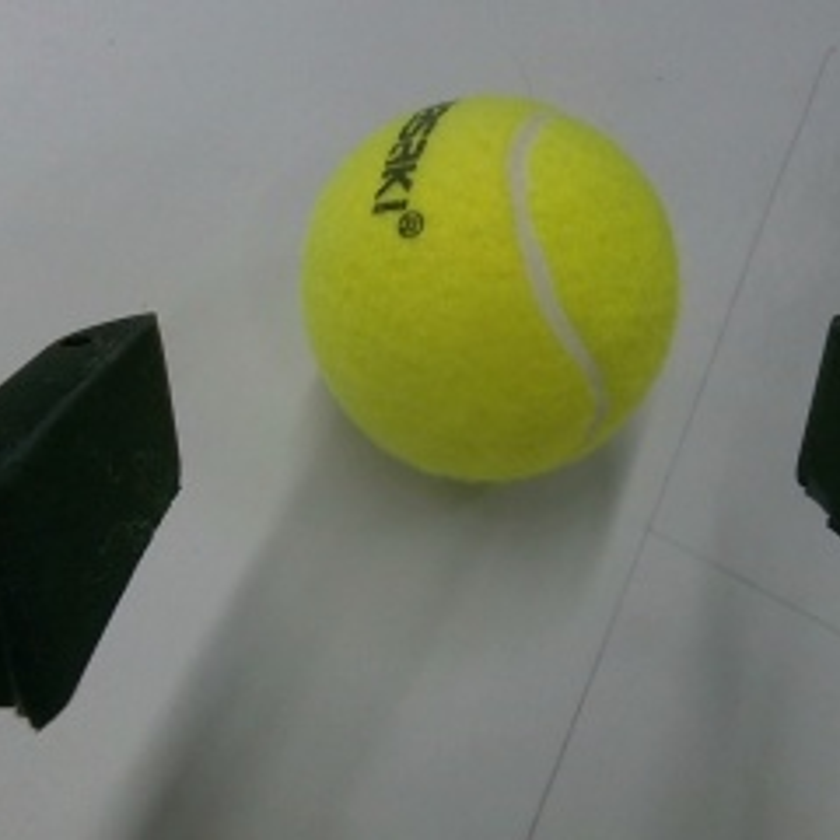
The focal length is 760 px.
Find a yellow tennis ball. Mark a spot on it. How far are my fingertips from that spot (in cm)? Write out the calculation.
Where the fingertips would meet: at (509, 463), depth ≈ 11.2 cm
Yellow tennis ball: at (491, 288), depth ≈ 10.7 cm
Forward = object depth - fingertip depth = 10.7 - 11.2 = -0.5 cm
Right of the fingertips ≈ -0.3 cm
Down from the fingertips ≈ -2.5 cm
Straight-line distance = √(forward² + right² + down²) = √((-0.5)² + (-0.3)² + (-2.5)²) = 2.6 cm
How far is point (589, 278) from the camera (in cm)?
10.9
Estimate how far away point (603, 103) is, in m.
0.217
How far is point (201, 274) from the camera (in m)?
0.169
